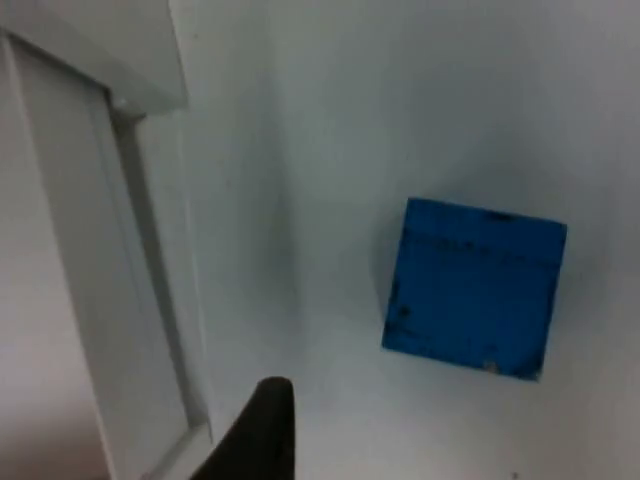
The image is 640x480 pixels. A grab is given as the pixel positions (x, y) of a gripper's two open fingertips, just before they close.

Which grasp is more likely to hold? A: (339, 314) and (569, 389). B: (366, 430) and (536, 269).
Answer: A

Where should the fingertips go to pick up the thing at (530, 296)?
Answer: [[365, 268], [568, 308]]

